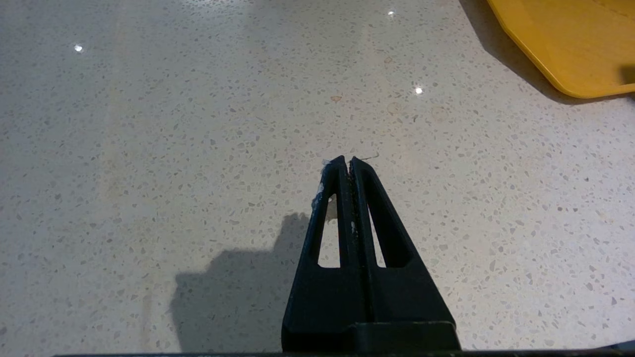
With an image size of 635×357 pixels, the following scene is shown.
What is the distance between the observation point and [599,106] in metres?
0.263

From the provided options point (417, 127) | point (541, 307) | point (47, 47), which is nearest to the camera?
point (541, 307)

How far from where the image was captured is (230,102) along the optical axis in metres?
0.262

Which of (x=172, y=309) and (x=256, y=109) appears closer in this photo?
(x=172, y=309)

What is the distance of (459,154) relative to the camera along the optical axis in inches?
9.67

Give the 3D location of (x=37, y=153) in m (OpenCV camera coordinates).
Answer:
(-0.215, -0.022, 0.245)

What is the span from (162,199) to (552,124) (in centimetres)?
30.4

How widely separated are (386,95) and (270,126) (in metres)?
0.098

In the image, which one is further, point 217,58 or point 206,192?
point 217,58

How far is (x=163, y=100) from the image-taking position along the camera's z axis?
0.861 ft

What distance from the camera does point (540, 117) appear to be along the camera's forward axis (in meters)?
0.258

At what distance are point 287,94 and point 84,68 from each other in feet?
0.580

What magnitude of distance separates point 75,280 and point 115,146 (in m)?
0.099

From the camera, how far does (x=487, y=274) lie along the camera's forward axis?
0.700 feet

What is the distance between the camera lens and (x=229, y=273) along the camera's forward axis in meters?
0.214

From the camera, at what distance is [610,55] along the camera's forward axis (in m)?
0.283

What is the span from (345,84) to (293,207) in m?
0.113

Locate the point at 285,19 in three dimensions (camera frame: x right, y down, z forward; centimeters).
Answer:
(-3.1, -15.0, 29.6)

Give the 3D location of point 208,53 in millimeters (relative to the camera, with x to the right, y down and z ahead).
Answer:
(-96, -112, 280)

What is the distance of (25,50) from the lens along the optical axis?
0.922 ft

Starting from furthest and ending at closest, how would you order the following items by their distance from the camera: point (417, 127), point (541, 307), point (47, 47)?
point (47, 47)
point (417, 127)
point (541, 307)

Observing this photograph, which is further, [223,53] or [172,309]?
[223,53]

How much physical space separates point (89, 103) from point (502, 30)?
0.363 meters
